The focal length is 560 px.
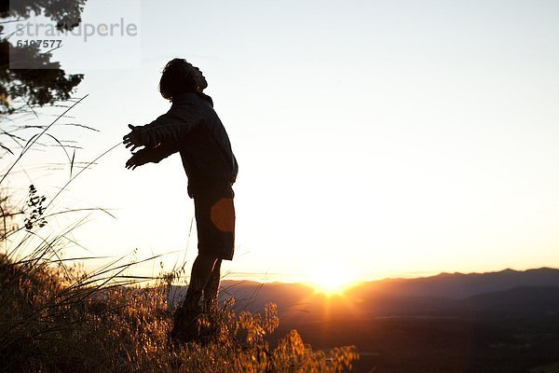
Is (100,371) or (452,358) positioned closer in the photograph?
(100,371)

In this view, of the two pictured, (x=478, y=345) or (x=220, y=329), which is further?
(x=478, y=345)

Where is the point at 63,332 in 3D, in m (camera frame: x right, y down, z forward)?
(-1.09, 0.73, 2.80)

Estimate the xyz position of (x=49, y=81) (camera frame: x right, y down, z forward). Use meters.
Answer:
(-4.86, -2.22, 11.77)

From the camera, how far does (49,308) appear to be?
2.67m

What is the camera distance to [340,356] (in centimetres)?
252

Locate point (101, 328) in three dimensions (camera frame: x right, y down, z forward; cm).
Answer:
(-93, 74, 290)

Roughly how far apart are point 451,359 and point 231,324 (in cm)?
6242

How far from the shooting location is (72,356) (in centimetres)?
242

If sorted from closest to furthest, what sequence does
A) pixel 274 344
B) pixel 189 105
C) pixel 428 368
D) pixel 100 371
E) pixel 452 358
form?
pixel 100 371 < pixel 274 344 < pixel 189 105 < pixel 428 368 < pixel 452 358

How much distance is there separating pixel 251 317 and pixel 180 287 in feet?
4.06

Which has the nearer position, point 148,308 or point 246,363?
point 246,363

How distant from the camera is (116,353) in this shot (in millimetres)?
2848

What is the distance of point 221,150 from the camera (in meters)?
4.18

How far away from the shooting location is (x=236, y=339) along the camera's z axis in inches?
142

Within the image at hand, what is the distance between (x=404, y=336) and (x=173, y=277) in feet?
206

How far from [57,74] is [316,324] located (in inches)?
338

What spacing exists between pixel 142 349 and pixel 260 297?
1394 millimetres

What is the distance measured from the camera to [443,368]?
53.9 metres

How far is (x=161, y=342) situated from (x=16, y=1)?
38.6 ft

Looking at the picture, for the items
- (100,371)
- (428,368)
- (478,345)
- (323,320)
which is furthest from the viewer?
(478,345)

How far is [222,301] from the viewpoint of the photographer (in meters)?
4.26

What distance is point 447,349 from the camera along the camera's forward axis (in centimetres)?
6656
